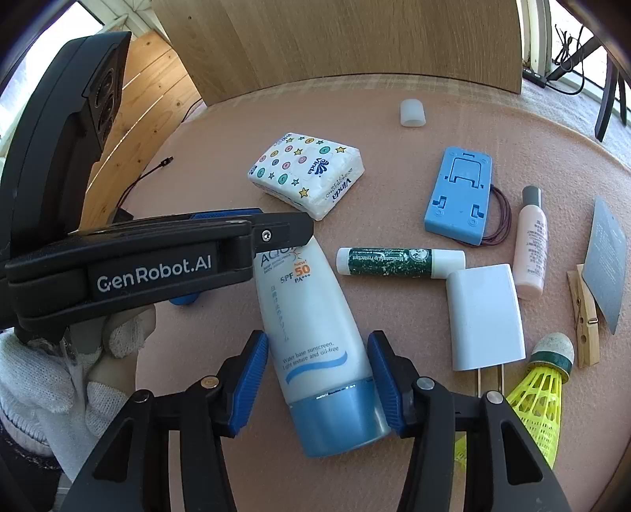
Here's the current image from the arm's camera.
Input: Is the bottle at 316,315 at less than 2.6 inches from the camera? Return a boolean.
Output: false
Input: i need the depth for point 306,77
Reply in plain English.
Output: Estimated at 10.6 inches.
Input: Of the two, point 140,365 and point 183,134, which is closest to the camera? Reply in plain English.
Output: Point 140,365 is closer.
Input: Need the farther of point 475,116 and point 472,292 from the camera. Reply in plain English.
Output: The more distant is point 475,116.
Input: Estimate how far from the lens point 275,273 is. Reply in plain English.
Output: The depth is 5.1 inches.
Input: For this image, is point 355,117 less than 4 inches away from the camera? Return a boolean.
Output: false
